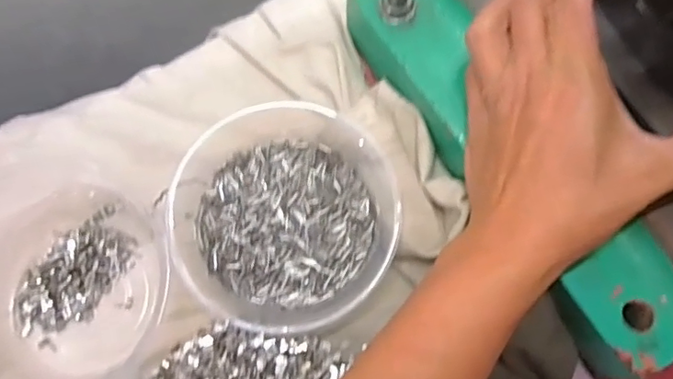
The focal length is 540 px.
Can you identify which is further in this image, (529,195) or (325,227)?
(325,227)

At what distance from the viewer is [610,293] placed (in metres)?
0.27

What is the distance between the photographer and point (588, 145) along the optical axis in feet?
0.72

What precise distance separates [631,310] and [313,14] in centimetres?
25.6

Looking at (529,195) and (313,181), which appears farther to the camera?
(313,181)

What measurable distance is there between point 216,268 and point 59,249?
0.11 m

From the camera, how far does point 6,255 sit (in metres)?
0.33

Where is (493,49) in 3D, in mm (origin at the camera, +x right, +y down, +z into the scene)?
(74, -66, 256)

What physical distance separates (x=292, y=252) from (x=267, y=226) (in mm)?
20

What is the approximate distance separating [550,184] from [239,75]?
21.6 cm

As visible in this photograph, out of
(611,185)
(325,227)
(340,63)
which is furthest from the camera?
(340,63)

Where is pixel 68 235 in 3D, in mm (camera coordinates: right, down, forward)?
(-165, 28, 333)

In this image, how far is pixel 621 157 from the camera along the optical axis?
221mm

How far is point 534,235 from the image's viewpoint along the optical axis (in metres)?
0.22

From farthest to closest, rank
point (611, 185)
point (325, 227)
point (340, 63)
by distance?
point (340, 63) → point (325, 227) → point (611, 185)

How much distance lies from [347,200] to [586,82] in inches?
5.40

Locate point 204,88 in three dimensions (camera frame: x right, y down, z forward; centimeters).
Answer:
(-8.6, -6.6, 35.6)

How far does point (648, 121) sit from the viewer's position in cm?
25.6

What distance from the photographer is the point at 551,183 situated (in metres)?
0.22

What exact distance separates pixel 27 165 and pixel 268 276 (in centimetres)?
18.7

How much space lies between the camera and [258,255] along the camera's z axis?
0.29 m

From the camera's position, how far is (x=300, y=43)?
0.36 m
